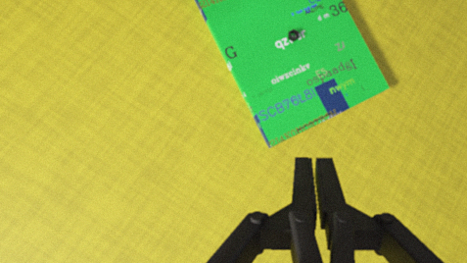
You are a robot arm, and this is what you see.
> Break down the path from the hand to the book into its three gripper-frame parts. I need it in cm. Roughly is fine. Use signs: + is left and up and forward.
(+4, +1, +21)
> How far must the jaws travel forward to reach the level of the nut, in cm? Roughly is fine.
20
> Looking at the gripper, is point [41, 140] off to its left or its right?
left
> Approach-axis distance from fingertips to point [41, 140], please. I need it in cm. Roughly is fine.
12
